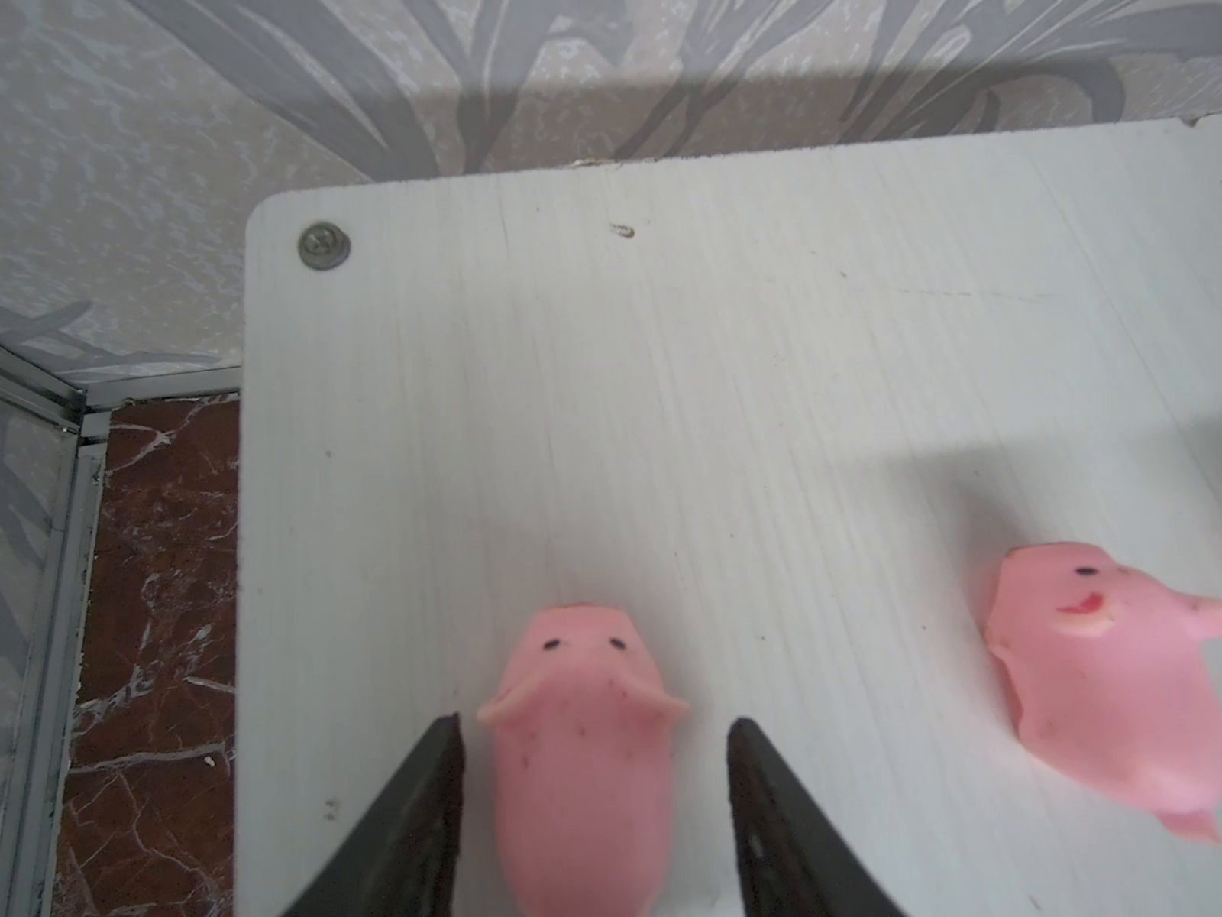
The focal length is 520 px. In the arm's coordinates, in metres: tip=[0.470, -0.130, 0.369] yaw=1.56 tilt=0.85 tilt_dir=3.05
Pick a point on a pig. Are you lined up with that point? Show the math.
Pig: pixel (583, 765)
Spot straight below the gripper: (598, 754)
Error right in the picture ~ -0.004 m
Error up in the picture ~ 0.000 m
Picture right, in the arm's axes = (cos(yaw), sin(yaw)) = (cos(1.56), sin(1.56)) = (0.011, 1.000)
Picture up, in the arm's axes = (-sin(yaw), cos(yaw)) = (-1.000, 0.011)
Move = error right * picture right + error up * picture up = -0.004 * (0.011, 1.000) + 0.000 * (-1.000, 0.011) = (0.000, -0.004) m
Goal = tip + move = (0.470, -0.130) + (0.000, -0.004) = (0.470, -0.134) m
Distance to move = sqrt(0.000**2 + (-0.004)**2) = 0.004 m
Lined up (within 0.02 m)? 0.004 < 0.02, so yes
